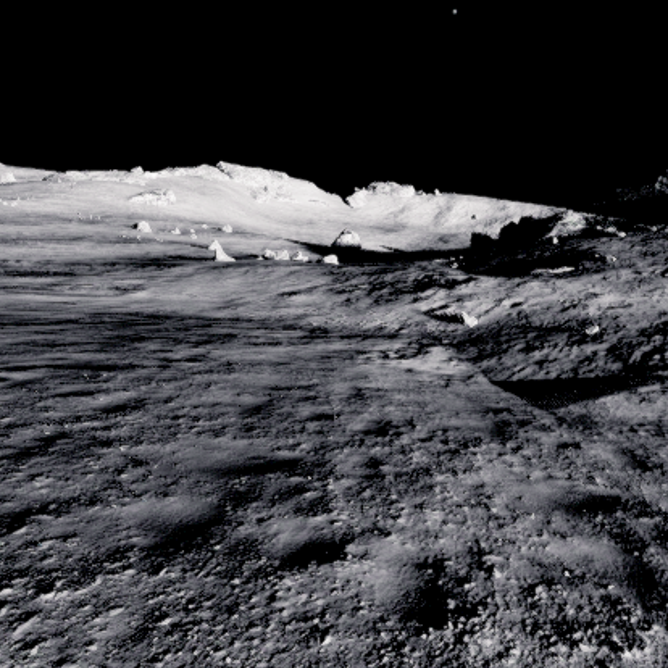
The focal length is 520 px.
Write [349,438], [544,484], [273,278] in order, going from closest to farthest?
1. [544,484]
2. [349,438]
3. [273,278]

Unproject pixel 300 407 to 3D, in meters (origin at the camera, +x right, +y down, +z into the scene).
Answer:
(-0.58, 1.25, 9.31)

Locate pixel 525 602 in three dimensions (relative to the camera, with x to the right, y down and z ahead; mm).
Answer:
(1526, 2111, 4390)

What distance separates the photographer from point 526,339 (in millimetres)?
19249

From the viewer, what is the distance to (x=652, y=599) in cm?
470

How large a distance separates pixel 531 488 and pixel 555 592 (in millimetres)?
2329

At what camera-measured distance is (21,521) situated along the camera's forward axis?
4824 mm

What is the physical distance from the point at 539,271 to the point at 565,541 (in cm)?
3170

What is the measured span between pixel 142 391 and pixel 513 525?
6472 mm

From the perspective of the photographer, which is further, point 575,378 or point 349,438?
point 575,378

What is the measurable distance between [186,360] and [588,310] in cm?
1779

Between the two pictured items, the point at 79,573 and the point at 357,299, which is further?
the point at 357,299

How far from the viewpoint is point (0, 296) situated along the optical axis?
21339 mm

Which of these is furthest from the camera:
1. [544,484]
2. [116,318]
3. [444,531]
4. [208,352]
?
[116,318]

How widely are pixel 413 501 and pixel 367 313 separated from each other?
17479mm

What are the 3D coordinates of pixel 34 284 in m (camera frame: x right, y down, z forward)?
(-15.00, -2.56, 25.85)

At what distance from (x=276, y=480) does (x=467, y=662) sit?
2.99 m

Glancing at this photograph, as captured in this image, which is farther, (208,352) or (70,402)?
(208,352)

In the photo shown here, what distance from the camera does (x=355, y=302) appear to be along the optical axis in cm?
2526

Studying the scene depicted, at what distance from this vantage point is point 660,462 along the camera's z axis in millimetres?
8572

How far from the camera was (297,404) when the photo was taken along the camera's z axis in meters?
9.51

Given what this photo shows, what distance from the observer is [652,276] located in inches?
1211

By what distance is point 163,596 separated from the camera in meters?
3.99
